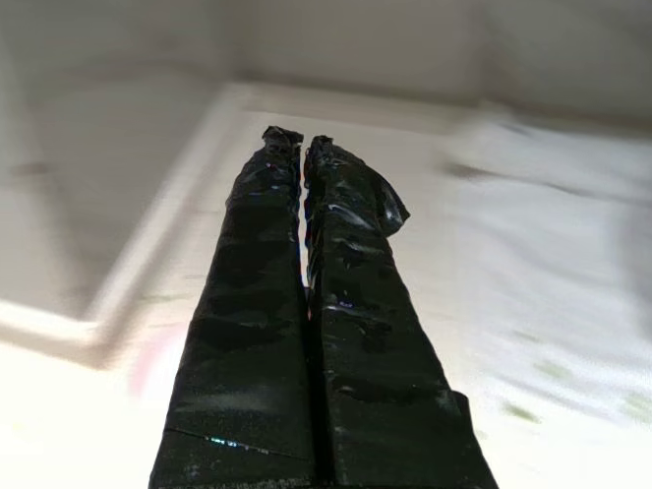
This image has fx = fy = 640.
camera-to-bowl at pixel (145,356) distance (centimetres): 53.6
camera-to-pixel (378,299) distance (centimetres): 9.6
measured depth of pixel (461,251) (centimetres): 63.5
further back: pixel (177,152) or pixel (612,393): pixel (177,152)
